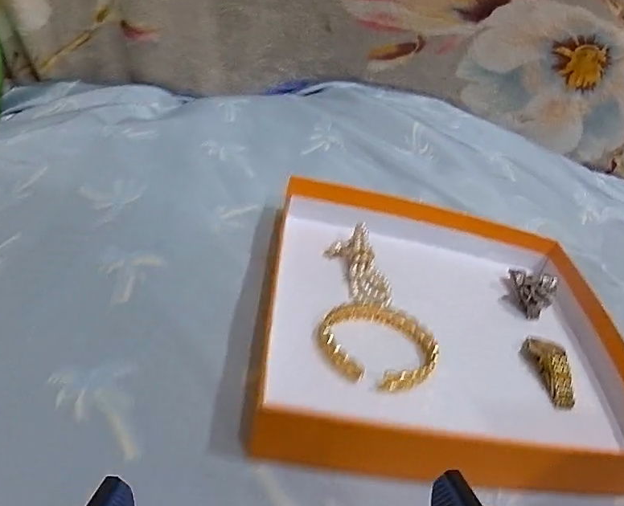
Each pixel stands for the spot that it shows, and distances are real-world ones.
Q: Straight-line distance, the spot at pixel (258, 23) to the spot at pixel (407, 351)?
A: Roughly 0.365 m.
Q: What depth would a depth sensor at the camera report for the spot at pixel (407, 351)?
A: Roughly 0.244 m.
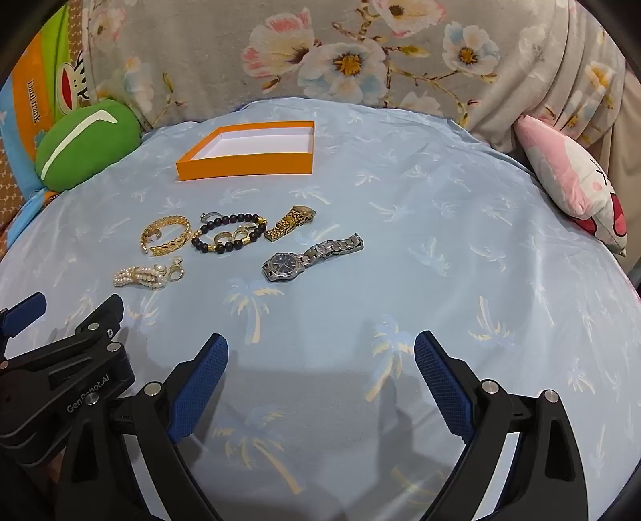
Q: Straight-line distance, the spot at pixel (305, 198) to the spot at pixel (527, 342)?
A: Roughly 0.265 m.
Q: What depth would a depth sensor at the camera report for the spot at pixel (263, 120)?
A: Roughly 0.476 m.
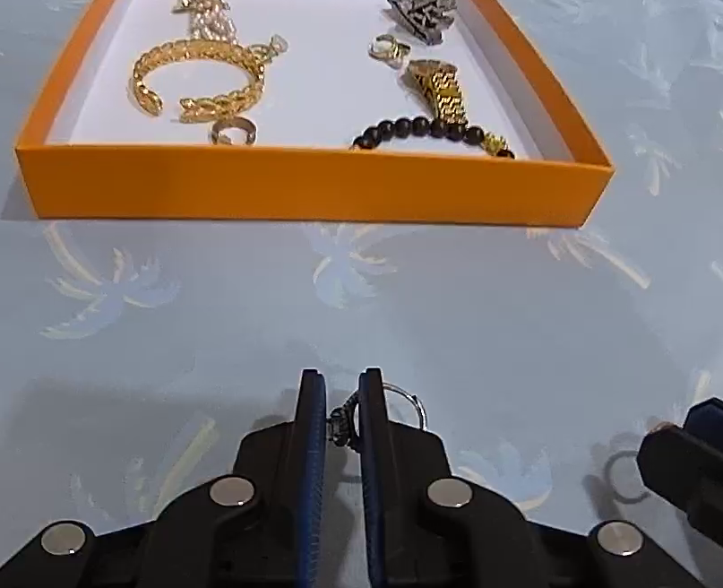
Q: Straight-line distance, the spot at pixel (278, 522) to the spot at pixel (29, 228)?
A: Roughly 0.141 m.
Q: What depth would a depth sensor at the camera report for the spot at pixel (257, 179)?
A: Roughly 0.165 m.
